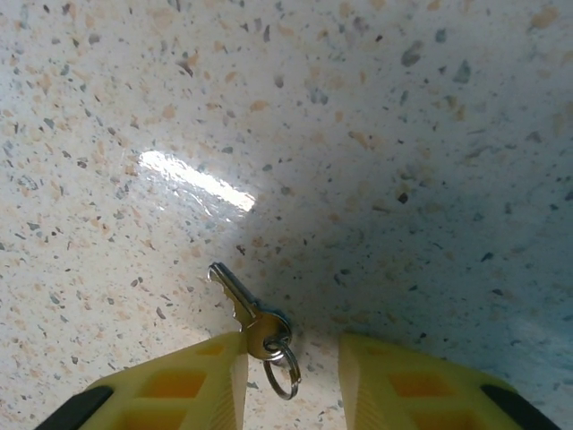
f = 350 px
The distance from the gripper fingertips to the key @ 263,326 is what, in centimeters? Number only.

1.0

